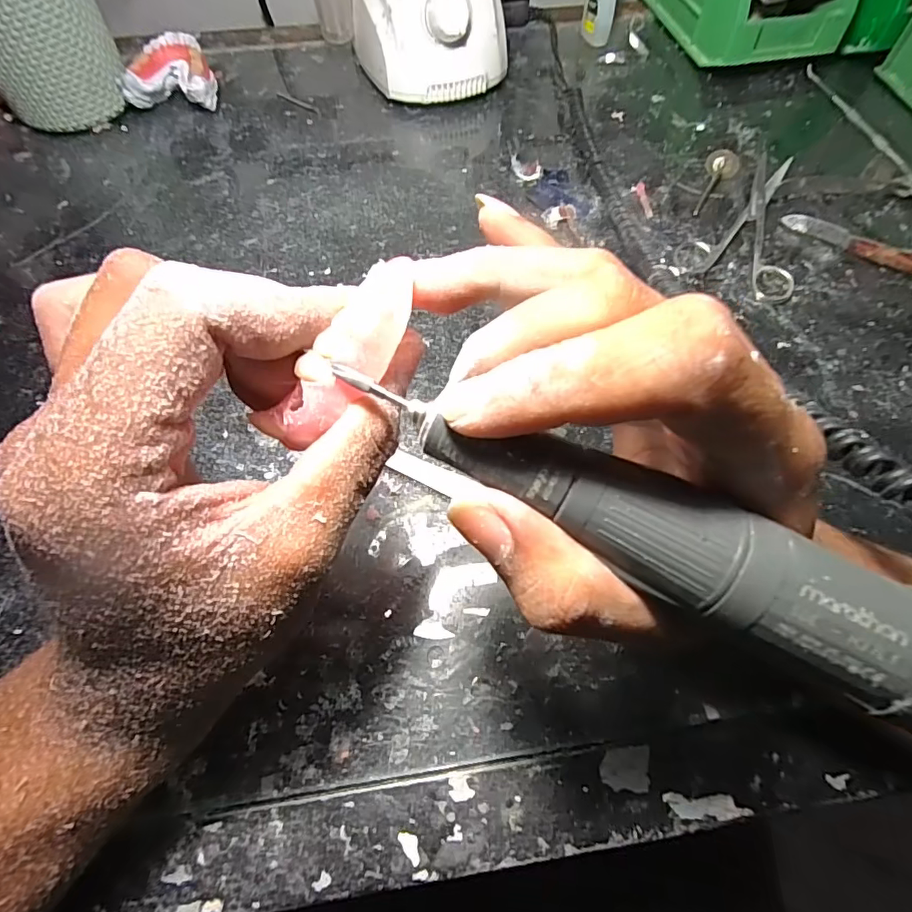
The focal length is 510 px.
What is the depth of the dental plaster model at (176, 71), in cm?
39.1
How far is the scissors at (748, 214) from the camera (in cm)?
33.9
